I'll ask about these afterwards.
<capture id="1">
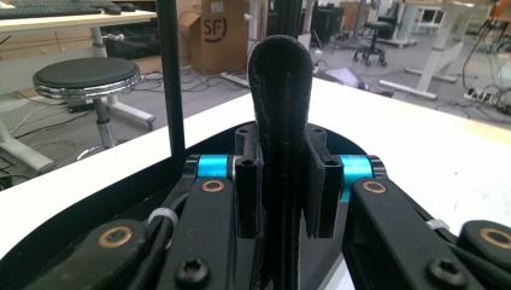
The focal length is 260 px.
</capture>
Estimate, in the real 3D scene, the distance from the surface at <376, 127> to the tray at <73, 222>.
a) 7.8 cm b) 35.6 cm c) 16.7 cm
b)
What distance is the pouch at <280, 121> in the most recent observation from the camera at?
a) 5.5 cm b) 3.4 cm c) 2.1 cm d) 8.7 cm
d)
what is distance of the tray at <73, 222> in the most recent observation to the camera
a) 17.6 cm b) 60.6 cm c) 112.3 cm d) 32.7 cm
a)
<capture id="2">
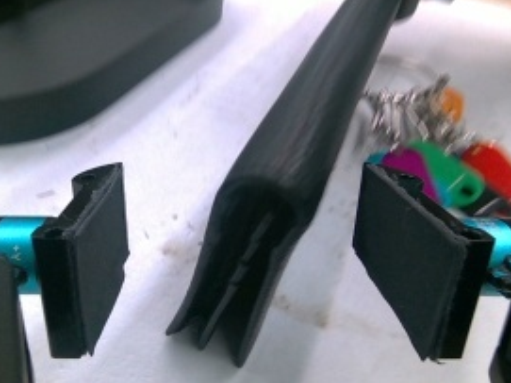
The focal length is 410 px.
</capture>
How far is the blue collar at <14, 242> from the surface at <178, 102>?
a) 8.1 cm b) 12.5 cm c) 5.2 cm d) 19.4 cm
d)
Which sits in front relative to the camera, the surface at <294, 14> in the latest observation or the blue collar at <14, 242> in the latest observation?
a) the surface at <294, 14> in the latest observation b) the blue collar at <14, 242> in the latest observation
b)
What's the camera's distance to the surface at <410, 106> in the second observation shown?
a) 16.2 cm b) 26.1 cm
b)
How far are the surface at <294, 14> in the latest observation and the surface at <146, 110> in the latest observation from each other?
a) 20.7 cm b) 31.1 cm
a)
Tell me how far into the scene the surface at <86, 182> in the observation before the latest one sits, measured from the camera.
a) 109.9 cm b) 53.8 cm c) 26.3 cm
c)
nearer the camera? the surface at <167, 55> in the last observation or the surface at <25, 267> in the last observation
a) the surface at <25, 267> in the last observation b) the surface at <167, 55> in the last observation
a)
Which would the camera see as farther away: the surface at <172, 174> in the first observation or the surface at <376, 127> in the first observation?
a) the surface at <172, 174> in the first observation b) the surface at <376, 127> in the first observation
b)
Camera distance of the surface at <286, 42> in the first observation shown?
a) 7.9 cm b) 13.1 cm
a)
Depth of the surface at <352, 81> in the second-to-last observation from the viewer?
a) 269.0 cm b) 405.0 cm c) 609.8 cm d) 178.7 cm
d)
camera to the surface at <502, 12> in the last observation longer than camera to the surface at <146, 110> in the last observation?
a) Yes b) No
a)
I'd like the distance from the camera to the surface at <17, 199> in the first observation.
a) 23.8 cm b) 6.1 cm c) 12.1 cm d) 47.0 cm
a)
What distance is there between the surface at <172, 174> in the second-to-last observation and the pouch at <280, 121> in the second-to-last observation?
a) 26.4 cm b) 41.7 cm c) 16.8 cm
c)
